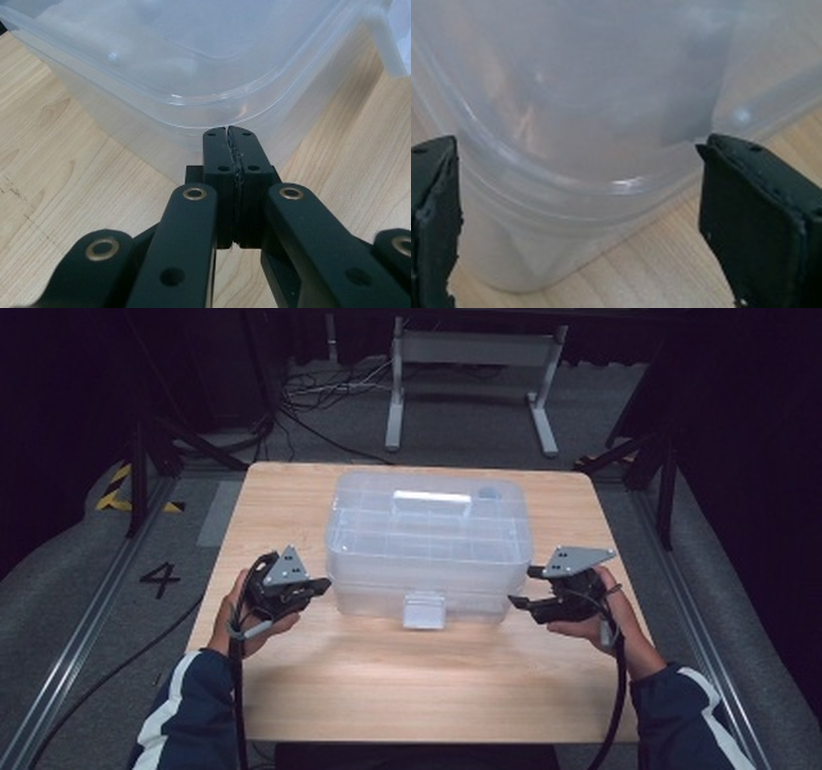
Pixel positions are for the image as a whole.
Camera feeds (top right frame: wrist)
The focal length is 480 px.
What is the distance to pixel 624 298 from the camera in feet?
0.680

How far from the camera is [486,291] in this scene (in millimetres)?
190

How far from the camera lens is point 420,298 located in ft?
0.222

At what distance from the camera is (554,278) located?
19.6cm

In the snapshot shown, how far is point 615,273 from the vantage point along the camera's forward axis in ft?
0.692
